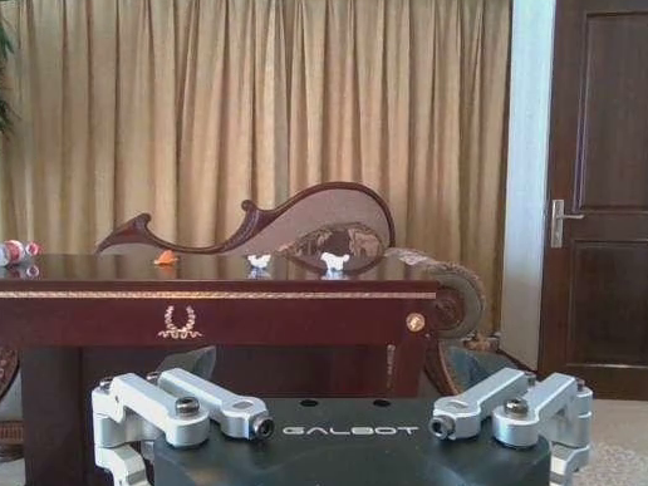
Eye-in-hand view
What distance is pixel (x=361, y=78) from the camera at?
3.26 m
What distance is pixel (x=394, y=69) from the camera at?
3.26 m
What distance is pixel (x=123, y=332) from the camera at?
1.09 m
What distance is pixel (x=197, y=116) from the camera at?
3.15 m
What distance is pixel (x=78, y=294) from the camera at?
1.07 m
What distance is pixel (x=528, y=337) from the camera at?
2.69 m
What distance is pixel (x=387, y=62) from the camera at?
3.26 m
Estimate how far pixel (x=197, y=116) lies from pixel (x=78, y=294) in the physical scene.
2.30 m
